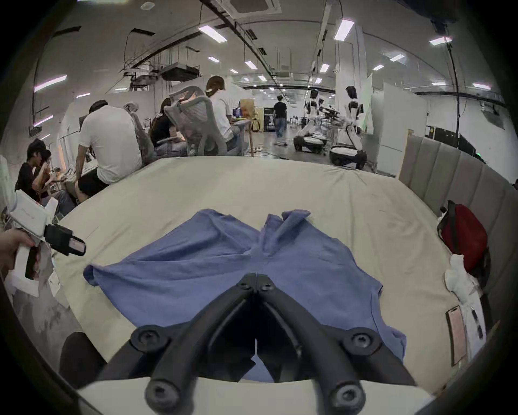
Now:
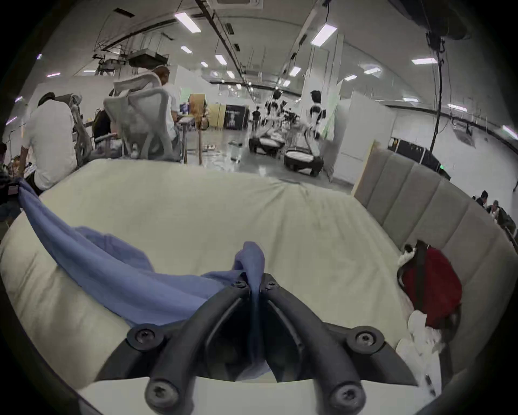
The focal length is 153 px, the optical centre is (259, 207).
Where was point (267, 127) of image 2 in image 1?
[309, 126]
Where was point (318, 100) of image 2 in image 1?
[354, 96]
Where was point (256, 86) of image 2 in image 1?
[288, 86]
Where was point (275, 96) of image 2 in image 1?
[312, 96]
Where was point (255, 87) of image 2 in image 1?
[288, 87]
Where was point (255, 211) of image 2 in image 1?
[329, 186]
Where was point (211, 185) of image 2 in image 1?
[288, 171]
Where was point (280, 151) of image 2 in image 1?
[324, 148]
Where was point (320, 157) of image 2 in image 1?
[363, 151]
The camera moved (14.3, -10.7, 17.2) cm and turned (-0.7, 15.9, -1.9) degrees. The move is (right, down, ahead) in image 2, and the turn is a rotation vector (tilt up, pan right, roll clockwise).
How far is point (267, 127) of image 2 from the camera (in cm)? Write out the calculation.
Match in image 1: (309, 126)
Lens distortion: too large to triangulate
Depth ≈ 311.3 cm
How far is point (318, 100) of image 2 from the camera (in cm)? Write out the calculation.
Match in image 1: (354, 96)
Lens distortion: too large to triangulate
Depth ≈ 206.3 cm
